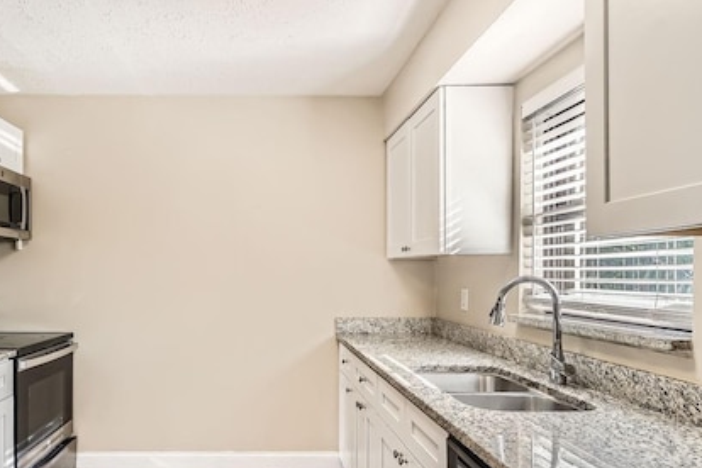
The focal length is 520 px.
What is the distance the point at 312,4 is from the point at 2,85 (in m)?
2.01

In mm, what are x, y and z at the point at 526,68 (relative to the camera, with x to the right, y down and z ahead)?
(715, -680, 2342)

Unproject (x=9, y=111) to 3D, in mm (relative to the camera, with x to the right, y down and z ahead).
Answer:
(-2125, -766, 3065)

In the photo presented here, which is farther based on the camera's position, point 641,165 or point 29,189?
point 29,189

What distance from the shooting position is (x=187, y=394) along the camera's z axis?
3.09 m

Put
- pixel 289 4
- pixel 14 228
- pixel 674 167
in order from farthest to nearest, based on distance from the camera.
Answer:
pixel 14 228
pixel 289 4
pixel 674 167

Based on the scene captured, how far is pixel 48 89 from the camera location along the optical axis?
9.85 feet

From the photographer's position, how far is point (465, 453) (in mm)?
1280

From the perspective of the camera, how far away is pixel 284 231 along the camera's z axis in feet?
10.7

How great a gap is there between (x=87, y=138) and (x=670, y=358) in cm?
313

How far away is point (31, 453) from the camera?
2417mm

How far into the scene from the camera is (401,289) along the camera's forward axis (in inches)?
131

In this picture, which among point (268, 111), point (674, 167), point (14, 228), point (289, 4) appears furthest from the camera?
point (268, 111)

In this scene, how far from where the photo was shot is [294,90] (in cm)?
324

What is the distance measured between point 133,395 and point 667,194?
9.72 feet

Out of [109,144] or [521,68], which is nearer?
[521,68]

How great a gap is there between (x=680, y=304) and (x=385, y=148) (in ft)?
6.67

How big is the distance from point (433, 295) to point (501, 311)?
4.52ft

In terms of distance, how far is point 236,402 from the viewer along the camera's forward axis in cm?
314

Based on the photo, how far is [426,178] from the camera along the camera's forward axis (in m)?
2.61

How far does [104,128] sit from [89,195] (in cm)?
44

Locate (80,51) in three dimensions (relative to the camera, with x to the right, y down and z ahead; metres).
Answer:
(-1.36, -0.91, 2.55)
